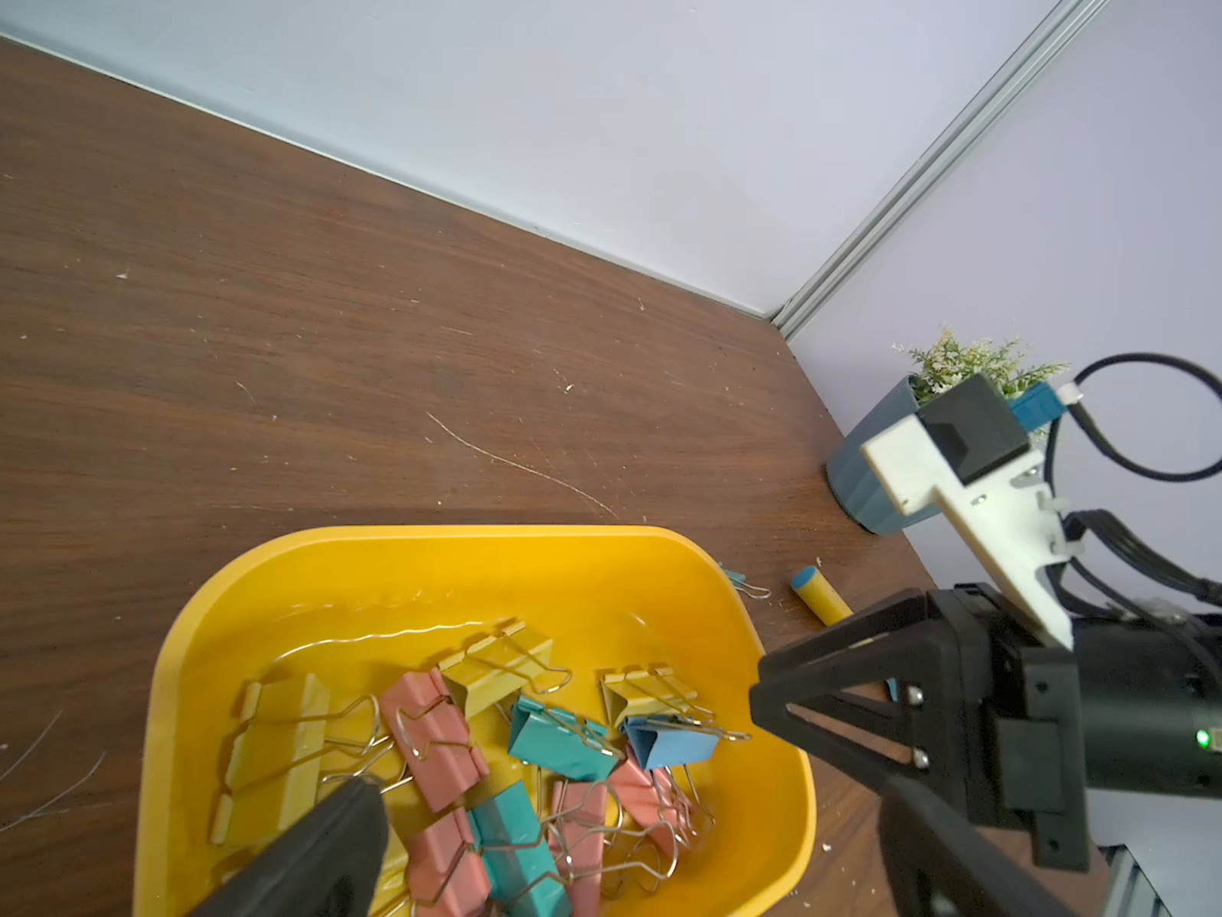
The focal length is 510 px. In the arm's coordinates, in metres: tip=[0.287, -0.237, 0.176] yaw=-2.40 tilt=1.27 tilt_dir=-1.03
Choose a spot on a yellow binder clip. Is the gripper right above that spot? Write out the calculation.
Yellow binder clip: pixel (504, 663)
Going straight down, the gripper lands at: (408, 891)
Gap right in the picture ≈ 0.021 m
Gap up in the picture ≈ 0.084 m
Picture right, in the arm's axes = (cos(yaw), sin(yaw)) = (cos(-2.40), sin(-2.40)) = (-0.737, -0.675)
Picture up, in the arm's axes = (-sin(yaw), cos(yaw)) = (0.675, -0.737)
Move = gap right * picture right + gap up * picture up = 0.021 * (-0.737, -0.675) + 0.084 * (0.675, -0.737) = (0.041, -0.076) m
New position = tip + move = (0.287, -0.237) + (0.041, -0.076) = (0.328, -0.313) m
Length of the move = sqrt(0.041^2 + (-0.076)^2) = 0.086 m
Lined up (within 0.02 m)? 0.086 >= 0.02, so no
